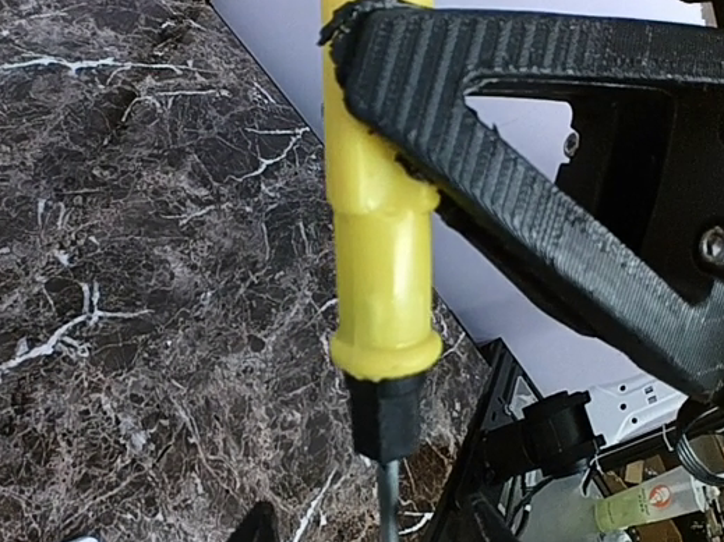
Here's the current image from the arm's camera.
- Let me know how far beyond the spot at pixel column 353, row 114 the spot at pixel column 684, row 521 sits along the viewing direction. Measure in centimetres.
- 225.5cm
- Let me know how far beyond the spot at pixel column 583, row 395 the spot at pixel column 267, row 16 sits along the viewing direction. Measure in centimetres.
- 22.4cm
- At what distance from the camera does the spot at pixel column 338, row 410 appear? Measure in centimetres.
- 41.2cm
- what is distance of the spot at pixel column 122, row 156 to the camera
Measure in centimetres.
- 36.9cm
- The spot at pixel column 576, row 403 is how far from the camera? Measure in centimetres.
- 42.4cm
